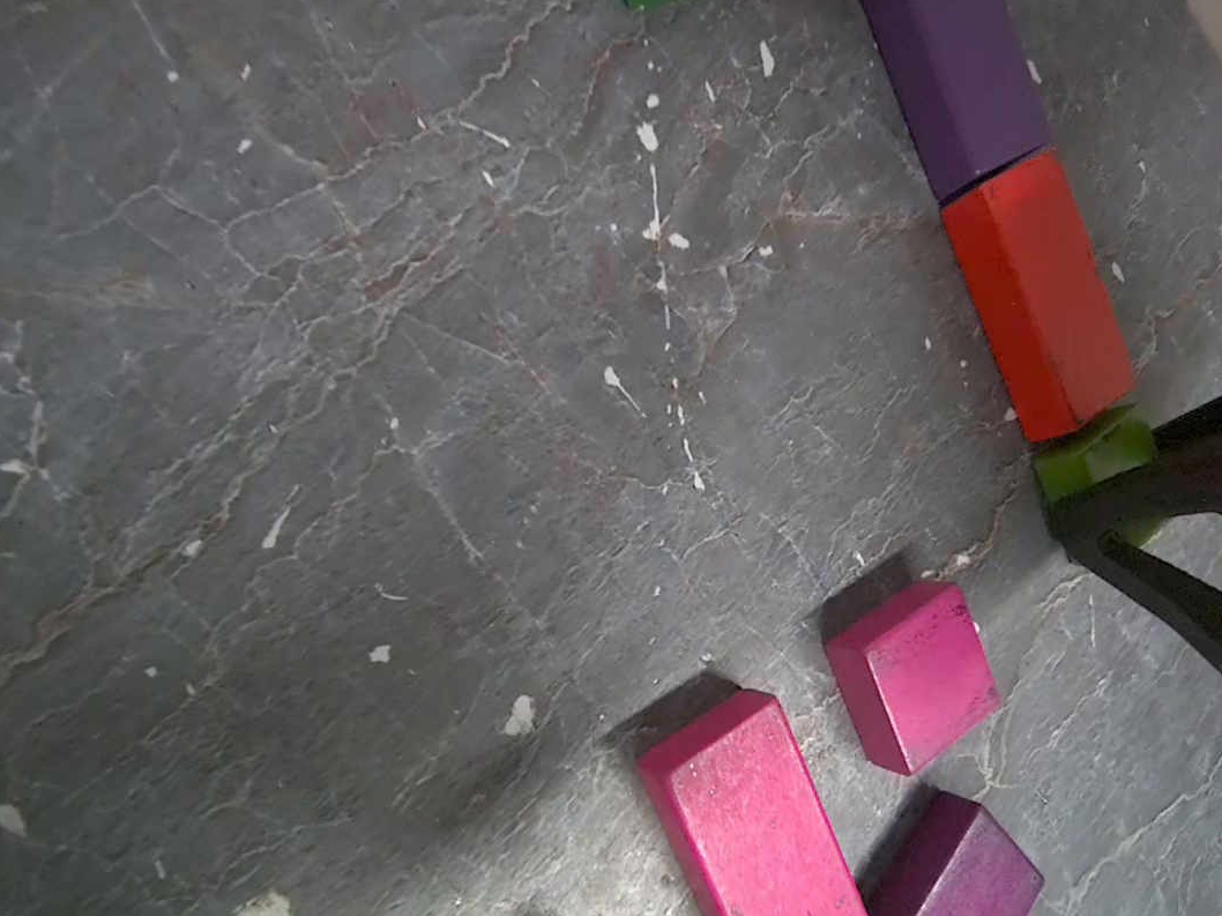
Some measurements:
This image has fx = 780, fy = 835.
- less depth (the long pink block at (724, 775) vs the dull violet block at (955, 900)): long pink block
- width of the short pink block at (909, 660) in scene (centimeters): 3.4
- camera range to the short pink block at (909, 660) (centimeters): 16.9
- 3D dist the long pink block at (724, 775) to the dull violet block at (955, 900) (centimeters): 6.7
